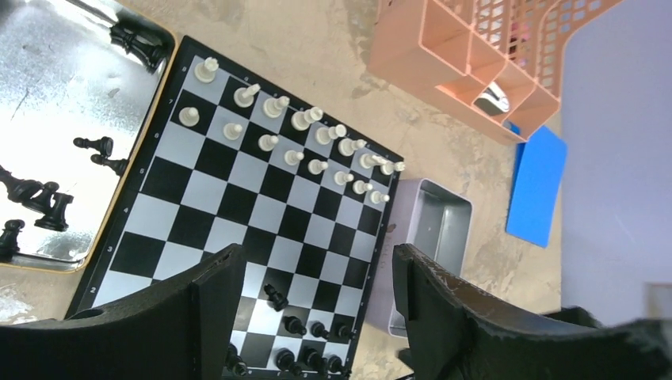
Any idea how far the silver tray near (55, 95) is from the board near (238, 182) (cm)?
Approximately 14.9 cm.
What's the camera depth reading for the board near (238, 182) (cm)?
Approximately 31.7 cm.
Would you say the silver tray near (55, 95) sits under 43 cm away from the camera? Answer yes or no.
Yes.
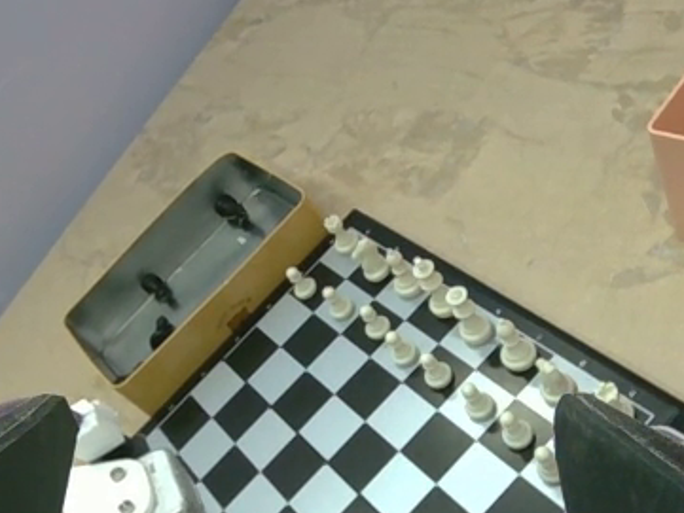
Any idea how far the board near (393, 466) is from the spot at (294, 61) (cm)?
Approximately 45.5 cm.
What's the camera depth reading for the board near (393, 466) (cm)?
Approximately 44.8 cm.
Would you say the spot at (652, 273) sits under 70 cm away from the camera? Answer yes or no.
Yes.
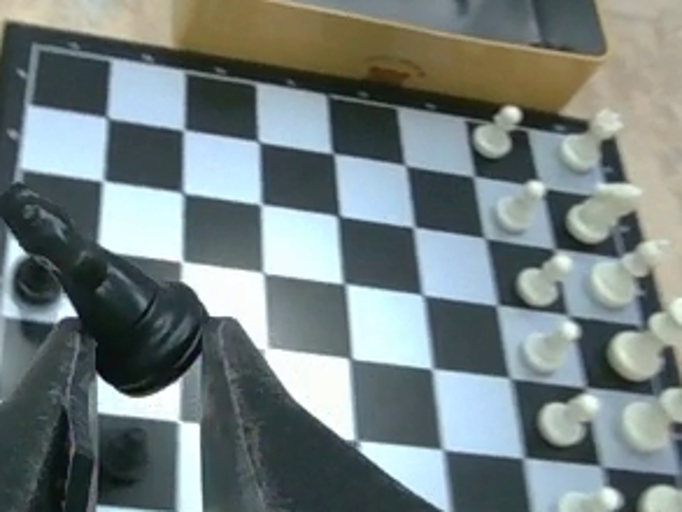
Any idea how far the spot at (638, 443) is from the spot at (105, 43) (cm)?
Approximately 26.1 cm.
What's the camera depth reading for the spot at (236, 154) (cm)?
Approximately 40.9 cm.
Would you say the spot at (638, 443) sits under 20 cm away from the camera? Answer yes or no.
No.
